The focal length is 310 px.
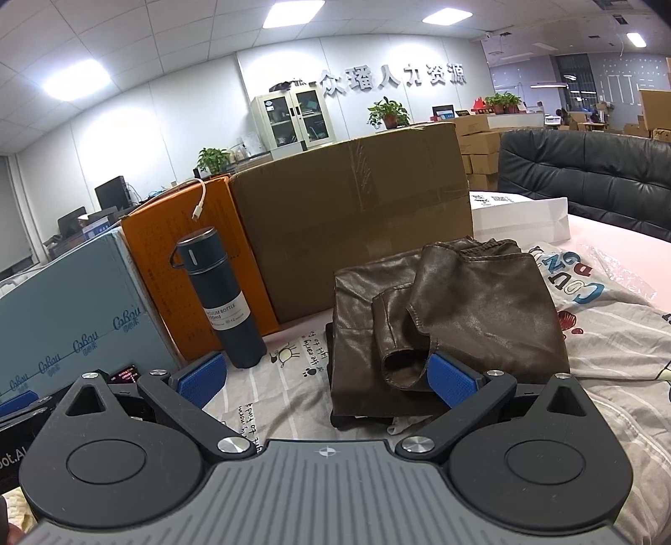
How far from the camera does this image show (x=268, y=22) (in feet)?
8.509

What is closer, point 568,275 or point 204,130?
point 568,275

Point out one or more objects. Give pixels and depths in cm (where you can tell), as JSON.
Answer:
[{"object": "brown box", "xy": [357, 218], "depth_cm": 53.5}, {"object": "white bag", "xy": [520, 218], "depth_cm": 57.4}, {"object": "printed sheet", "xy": [608, 344]}, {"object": "brown garment", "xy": [453, 310], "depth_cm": 30.2}, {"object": "black sofa", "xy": [587, 176]}]

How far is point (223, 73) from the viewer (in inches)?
128.72

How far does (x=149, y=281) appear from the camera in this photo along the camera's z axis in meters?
0.487

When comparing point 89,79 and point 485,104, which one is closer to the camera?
point 89,79

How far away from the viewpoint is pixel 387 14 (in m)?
2.925

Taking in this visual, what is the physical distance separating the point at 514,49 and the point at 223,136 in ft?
18.271

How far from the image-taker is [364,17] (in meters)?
2.976

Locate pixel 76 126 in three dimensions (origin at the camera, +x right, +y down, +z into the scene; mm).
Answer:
(-3232, -1972, 2775)

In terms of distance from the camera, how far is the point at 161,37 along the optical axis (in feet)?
6.812

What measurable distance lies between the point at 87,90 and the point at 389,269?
12.969 ft

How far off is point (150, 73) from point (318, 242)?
12.846 feet

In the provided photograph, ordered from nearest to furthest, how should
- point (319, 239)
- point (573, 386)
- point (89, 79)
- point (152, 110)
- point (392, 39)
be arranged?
point (573, 386), point (319, 239), point (89, 79), point (152, 110), point (392, 39)

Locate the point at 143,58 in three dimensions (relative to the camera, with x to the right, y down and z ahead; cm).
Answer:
(-193.8, -234.7, 231.8)

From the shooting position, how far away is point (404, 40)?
12.393ft

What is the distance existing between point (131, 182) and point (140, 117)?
863 mm

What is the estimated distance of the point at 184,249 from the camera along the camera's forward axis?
0.408m
